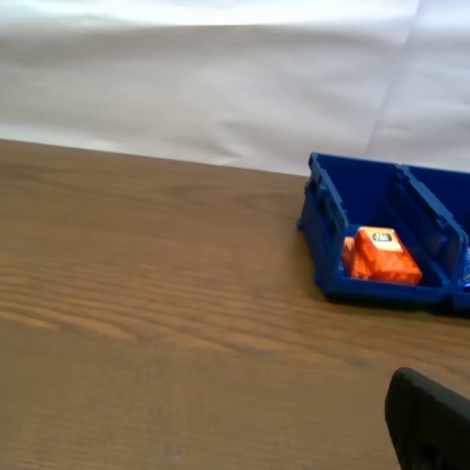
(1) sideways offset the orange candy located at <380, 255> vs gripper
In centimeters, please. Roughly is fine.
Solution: right: 16
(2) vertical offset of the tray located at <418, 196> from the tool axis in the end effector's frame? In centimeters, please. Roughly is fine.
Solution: down: 7
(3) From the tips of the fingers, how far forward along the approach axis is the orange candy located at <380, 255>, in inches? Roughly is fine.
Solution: 10
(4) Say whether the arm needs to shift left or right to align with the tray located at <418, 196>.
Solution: right
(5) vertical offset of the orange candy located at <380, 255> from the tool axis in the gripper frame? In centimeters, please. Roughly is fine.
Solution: down: 10
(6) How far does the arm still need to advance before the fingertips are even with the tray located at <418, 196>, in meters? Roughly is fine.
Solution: 0.32
